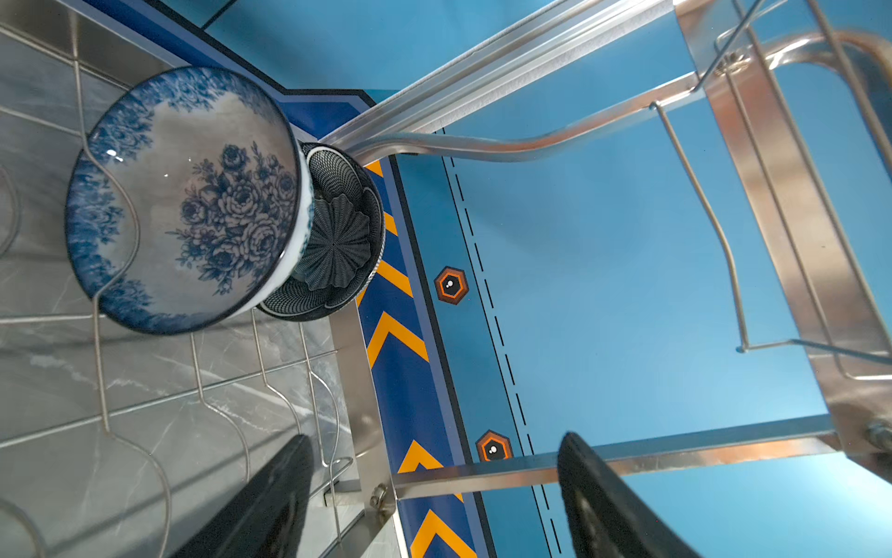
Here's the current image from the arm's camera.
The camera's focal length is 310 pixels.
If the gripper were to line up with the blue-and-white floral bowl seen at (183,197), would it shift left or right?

left

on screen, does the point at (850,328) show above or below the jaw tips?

above

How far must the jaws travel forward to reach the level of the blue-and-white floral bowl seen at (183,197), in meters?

0.118 m

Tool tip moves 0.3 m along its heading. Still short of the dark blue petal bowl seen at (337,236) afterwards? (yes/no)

no

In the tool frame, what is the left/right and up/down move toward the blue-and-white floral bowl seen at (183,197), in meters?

left: 0.149 m; up: 0.043 m

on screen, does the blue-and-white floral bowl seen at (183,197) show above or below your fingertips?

above

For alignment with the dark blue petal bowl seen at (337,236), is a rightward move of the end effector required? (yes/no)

no

